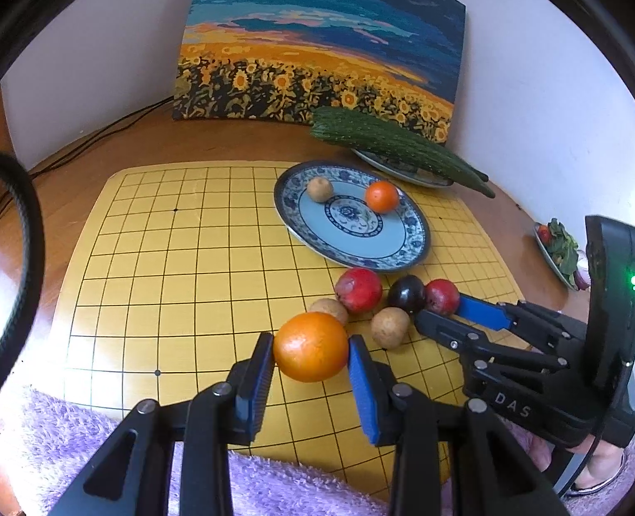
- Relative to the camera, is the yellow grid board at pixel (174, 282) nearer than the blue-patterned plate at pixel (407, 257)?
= Yes
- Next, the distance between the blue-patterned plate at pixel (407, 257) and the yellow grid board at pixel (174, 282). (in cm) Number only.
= 18.3
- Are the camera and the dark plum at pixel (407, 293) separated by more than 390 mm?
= No
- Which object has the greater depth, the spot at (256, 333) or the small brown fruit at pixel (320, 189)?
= small brown fruit at pixel (320, 189)
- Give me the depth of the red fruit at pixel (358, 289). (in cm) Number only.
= 15.2
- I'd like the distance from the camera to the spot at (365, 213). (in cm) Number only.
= 24.0
